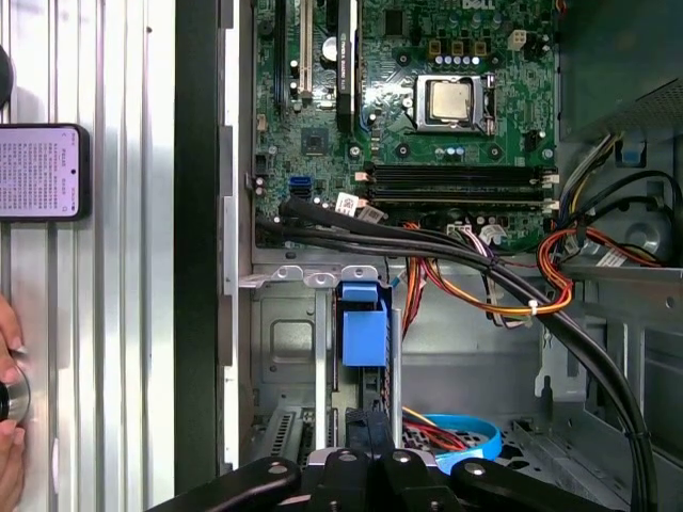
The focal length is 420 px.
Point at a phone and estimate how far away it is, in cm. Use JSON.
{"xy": [44, 157], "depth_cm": 33.9}
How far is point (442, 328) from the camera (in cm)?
35.7
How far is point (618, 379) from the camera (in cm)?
23.2
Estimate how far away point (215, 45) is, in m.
0.18
